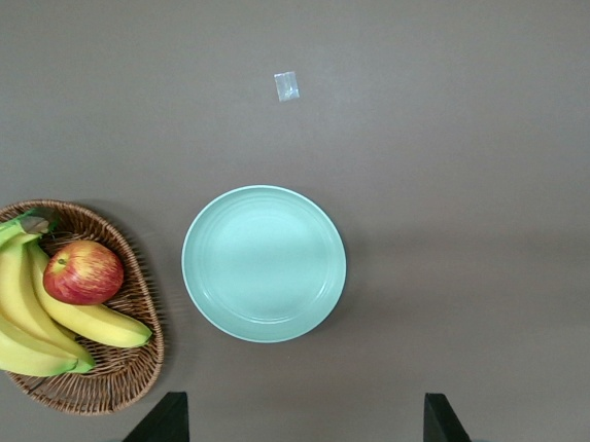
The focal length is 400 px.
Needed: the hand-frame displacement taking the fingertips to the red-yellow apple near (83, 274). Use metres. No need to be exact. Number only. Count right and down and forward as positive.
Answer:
(-0.26, -0.01, 0.26)
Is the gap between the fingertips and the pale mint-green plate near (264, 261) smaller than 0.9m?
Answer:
yes
